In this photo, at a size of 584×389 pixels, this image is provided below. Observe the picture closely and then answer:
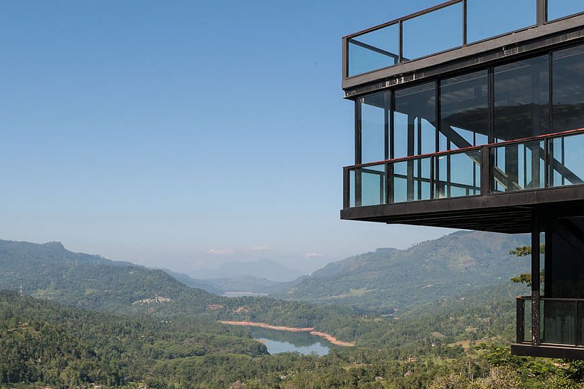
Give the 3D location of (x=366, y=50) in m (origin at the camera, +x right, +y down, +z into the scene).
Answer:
(1.57, -3.04, 13.06)

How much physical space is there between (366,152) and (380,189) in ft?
2.87

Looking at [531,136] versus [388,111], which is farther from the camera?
[388,111]

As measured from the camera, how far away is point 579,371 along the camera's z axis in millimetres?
20103

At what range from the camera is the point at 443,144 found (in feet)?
39.9

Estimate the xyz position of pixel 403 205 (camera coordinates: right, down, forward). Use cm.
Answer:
(216, 23, 1183)

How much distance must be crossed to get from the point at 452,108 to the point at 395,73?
135cm

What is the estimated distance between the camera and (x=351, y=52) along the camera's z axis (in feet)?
43.4

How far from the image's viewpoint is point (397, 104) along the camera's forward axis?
12703 mm

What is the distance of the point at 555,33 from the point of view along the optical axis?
10528 mm

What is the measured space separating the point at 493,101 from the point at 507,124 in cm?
51

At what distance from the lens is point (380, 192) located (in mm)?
12340

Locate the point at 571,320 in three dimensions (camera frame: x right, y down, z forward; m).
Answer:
(4.91, 2.23, 10.80)

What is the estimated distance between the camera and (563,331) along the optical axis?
35.8 feet

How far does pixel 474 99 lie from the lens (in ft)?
38.8

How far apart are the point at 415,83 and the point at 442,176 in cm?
204

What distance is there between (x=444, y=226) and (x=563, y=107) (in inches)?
162

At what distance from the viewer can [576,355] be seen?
10476mm

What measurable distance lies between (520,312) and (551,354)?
930 mm

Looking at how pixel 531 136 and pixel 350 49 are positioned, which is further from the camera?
pixel 350 49
